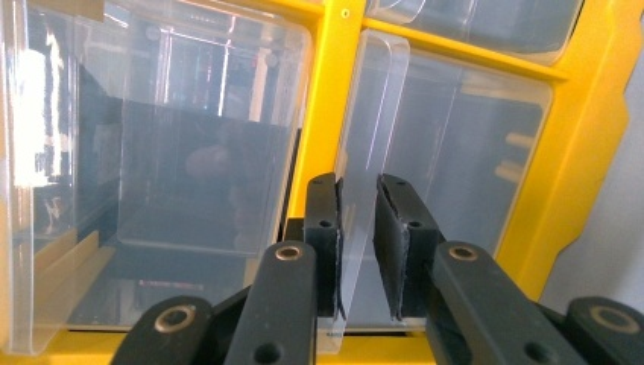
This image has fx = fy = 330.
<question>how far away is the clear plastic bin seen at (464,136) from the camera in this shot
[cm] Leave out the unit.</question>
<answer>12.6</answer>
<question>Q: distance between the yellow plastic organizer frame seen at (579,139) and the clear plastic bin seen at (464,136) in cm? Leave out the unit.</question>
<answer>4.0</answer>
